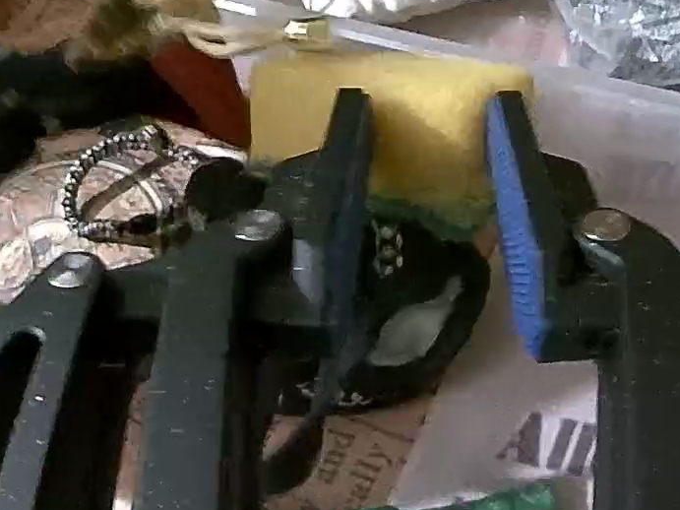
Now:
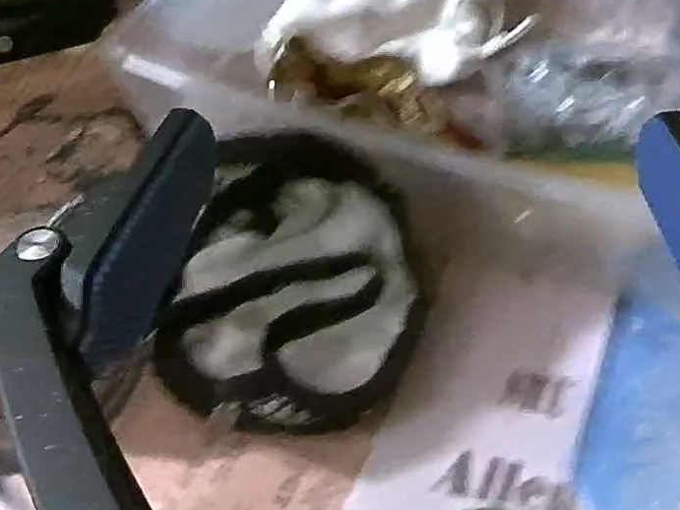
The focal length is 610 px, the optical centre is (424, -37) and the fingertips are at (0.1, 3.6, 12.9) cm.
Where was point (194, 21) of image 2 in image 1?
out of view
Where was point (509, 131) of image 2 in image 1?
[575, 47]
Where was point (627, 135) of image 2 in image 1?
out of view
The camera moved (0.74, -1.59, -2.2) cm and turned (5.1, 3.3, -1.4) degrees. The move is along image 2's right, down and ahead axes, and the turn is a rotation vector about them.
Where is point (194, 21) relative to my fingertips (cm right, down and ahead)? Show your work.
Same point in image 1: out of view, so can't triangulate
Depth by eye: about 27.1 cm
Right of the camera: about -10.8 cm
Down from the camera: about 2.7 cm
Offset = (right, down, depth) - fingertips = (-10.8, 2.7, 27.1) - (0.1, 3.6, 12.9) = (-10.9, -0.9, 14.2) cm
Between the fingers? no
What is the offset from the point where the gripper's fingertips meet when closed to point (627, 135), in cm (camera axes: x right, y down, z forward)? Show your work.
Same point in image 1: out of view, so can't triangulate
Depth by eye: about 22.8 cm
Right of the camera: about 8.1 cm
Down from the camera: about 6.9 cm
Offset = (right, down, depth) - fingertips = (8.1, 6.9, 22.8) - (0.1, 3.6, 12.9) = (8.0, 3.3, 9.9) cm
Between the fingers? no
